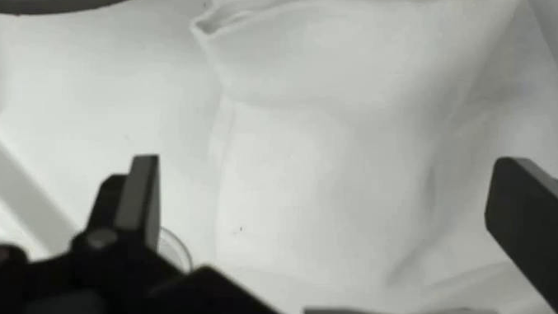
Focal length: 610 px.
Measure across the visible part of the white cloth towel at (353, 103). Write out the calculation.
Real size: about 13.1 cm
Edge pixels: (209, 148), (545, 44)
Apparent size = sqrt((545 - 209)^2 + (148 - 44)^2) = 352 px
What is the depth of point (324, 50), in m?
0.199
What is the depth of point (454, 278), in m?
0.264
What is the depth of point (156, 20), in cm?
26.9
